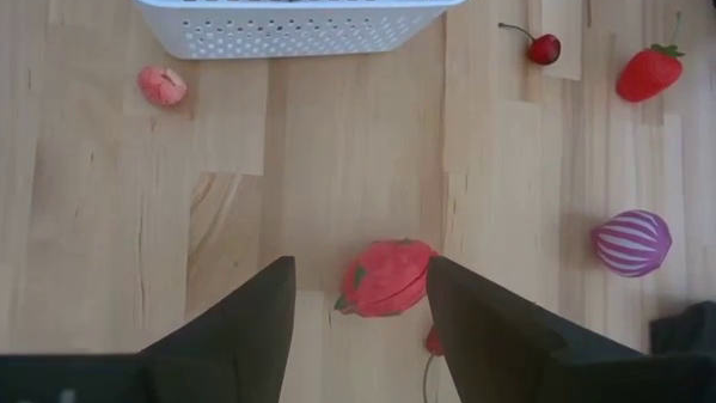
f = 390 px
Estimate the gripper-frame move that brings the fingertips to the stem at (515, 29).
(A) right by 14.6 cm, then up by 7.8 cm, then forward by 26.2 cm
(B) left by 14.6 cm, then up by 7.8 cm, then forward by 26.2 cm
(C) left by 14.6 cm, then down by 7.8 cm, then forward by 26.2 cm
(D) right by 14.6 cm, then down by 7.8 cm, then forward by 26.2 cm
(A) right by 14.6 cm, then up by 7.8 cm, then forward by 26.2 cm
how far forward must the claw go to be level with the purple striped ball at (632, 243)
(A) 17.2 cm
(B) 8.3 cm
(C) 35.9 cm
(A) 17.2 cm
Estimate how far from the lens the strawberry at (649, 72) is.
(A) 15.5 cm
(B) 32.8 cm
(B) 32.8 cm
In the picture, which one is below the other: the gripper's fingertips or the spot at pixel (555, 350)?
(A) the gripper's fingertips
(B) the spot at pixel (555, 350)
(B) the spot at pixel (555, 350)
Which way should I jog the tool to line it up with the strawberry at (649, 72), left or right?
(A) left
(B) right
(B) right
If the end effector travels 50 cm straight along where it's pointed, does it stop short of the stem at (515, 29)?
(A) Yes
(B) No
(B) No
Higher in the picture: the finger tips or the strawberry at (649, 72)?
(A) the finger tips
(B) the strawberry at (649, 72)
(B) the strawberry at (649, 72)
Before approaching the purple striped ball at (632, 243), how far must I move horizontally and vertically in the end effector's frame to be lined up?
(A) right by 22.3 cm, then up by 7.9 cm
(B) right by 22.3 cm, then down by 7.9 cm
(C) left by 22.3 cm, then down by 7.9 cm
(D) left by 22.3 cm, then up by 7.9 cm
(B) right by 22.3 cm, then down by 7.9 cm
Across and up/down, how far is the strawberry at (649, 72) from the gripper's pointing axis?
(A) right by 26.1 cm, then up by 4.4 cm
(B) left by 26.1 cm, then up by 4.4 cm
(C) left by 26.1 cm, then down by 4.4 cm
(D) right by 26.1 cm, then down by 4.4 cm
(A) right by 26.1 cm, then up by 4.4 cm
